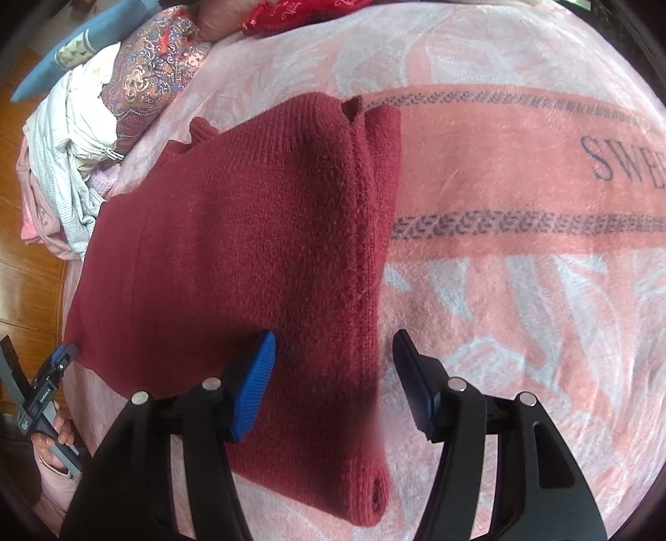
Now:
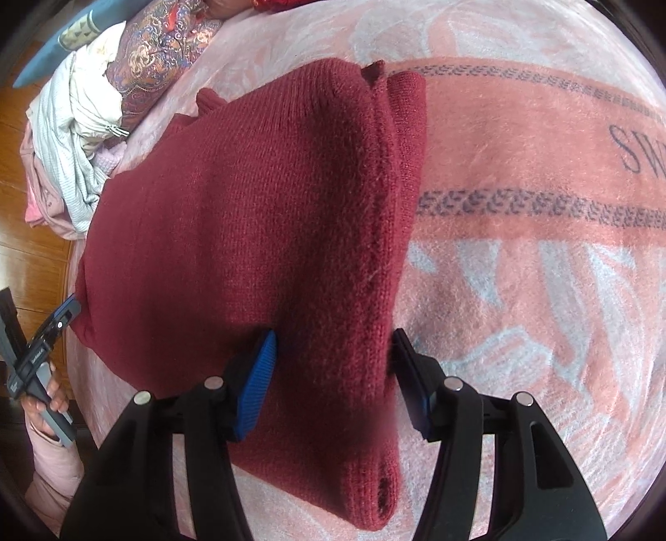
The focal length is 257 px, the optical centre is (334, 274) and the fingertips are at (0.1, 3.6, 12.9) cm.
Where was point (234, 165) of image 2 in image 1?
[228, 197]
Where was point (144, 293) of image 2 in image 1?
[143, 314]
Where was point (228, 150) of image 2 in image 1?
[222, 182]
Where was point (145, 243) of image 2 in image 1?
[145, 267]
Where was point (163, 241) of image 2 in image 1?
[163, 265]
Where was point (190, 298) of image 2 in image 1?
[189, 317]
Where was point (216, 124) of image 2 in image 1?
[209, 155]
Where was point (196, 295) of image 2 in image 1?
[195, 315]
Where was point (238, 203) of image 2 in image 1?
[232, 232]
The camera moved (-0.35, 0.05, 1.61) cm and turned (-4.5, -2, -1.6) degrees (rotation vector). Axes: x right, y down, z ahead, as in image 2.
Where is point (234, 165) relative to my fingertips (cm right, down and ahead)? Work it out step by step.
In image 1: (228, 197)
Lens distortion: too large to triangulate
Depth: about 14.3 cm
Right of the camera: about -6.3 cm
Down from the camera: about -6.9 cm
Offset = (right, down, depth) - fingertips = (-6.3, -6.9, 14.3) - (0.1, 3.6, 12.9) = (-6.4, -10.5, 1.4) cm
Between the fingers? no
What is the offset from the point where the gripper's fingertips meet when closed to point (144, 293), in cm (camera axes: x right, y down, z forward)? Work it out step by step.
In image 1: (143, 314)
Lens distortion: too large to triangulate
Depth: about 16.5 cm
Right of the camera: about -15.3 cm
Down from the camera: about 1.6 cm
Offset = (right, down, depth) - fingertips = (-15.3, 1.6, 16.5) - (0.1, 3.6, 12.9) = (-15.4, -2.0, 3.6) cm
Between the fingers? no
